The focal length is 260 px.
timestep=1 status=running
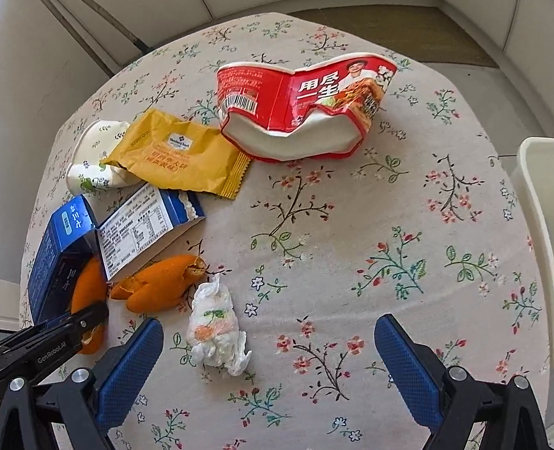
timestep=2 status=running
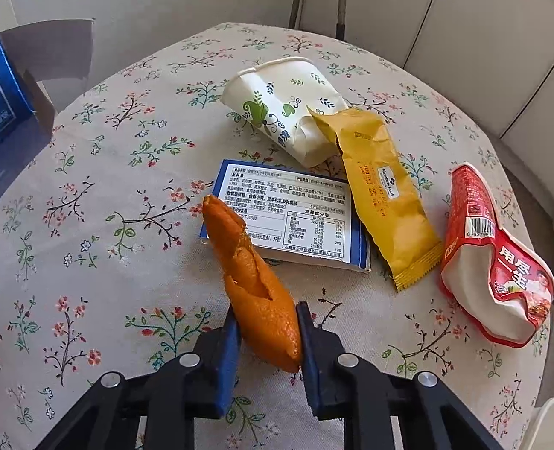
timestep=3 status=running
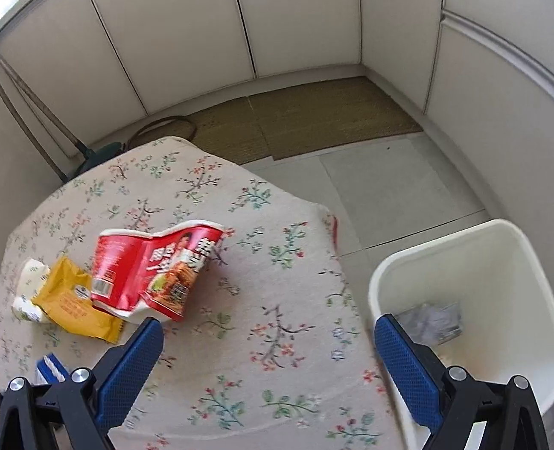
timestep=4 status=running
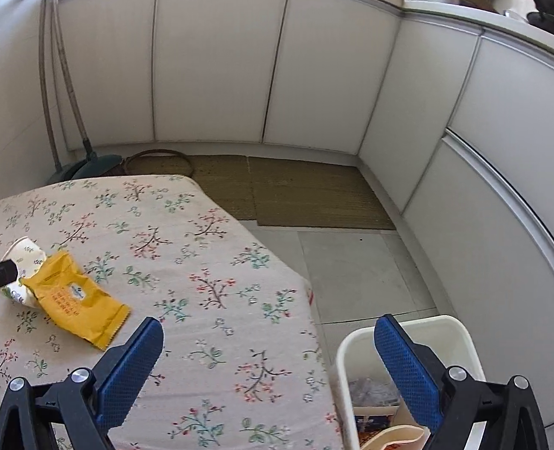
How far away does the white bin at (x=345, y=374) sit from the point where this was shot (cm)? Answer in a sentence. The distance from the camera to the white bin at (x=345, y=374) comes out to 23.3 cm.
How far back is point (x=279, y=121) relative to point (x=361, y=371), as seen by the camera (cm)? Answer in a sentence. Behind point (x=361, y=371), at a greater camera distance, sits point (x=279, y=121), by 53.3 cm.
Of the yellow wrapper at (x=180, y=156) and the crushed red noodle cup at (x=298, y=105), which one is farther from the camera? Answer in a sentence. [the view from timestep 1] Seen from the camera, of the crushed red noodle cup at (x=298, y=105) and the yellow wrapper at (x=180, y=156) the further one is the yellow wrapper.
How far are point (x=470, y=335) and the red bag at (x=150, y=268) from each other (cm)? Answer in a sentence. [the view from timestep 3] The direct distance between point (x=470, y=335) and the red bag at (x=150, y=268) works out to 47.0 cm.
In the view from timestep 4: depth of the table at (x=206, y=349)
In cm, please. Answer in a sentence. The table at (x=206, y=349) lies at roughly 23.6 cm from the camera.
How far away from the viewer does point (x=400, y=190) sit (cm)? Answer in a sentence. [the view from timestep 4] The camera sees point (x=400, y=190) at a depth of 79.4 cm.
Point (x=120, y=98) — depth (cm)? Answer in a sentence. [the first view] The z-distance from the camera to point (x=120, y=98) is 28.8 cm.
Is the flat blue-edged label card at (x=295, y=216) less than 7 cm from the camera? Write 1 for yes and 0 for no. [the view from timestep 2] 0
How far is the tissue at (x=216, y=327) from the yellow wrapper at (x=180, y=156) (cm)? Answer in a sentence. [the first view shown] The tissue at (x=216, y=327) and the yellow wrapper at (x=180, y=156) are 14.3 cm apart.
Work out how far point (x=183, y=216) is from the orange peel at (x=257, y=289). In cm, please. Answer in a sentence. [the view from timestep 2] The Euclidean distance from point (x=183, y=216) to the orange peel at (x=257, y=289) measures 8.6 cm.
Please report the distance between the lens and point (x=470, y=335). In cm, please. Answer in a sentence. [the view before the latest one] Along the camera's viewing axis, point (x=470, y=335) is 31.9 cm out.
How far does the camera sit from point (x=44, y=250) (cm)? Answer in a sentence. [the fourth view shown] Seen from the camera, point (x=44, y=250) lies at a depth of 26.3 cm.
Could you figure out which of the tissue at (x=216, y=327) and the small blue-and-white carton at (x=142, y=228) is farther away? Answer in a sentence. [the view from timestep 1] Ranking the tissue at (x=216, y=327) and the small blue-and-white carton at (x=142, y=228) by depth, the farther comes out as the small blue-and-white carton.
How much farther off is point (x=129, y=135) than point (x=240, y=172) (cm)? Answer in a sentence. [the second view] Subtracting the depth of point (x=240, y=172) from that of point (x=129, y=135) gives 3.6 cm.
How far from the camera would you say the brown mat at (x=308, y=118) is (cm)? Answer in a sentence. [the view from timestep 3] The brown mat at (x=308, y=118) has a depth from the camera of 78.6 cm.
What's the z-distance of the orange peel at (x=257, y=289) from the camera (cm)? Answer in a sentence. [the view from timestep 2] By my estimate, the orange peel at (x=257, y=289) is 10.7 cm from the camera.
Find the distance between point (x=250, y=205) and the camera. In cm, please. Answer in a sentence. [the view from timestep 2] From where the picture was taken, point (x=250, y=205) is about 15.3 cm away.
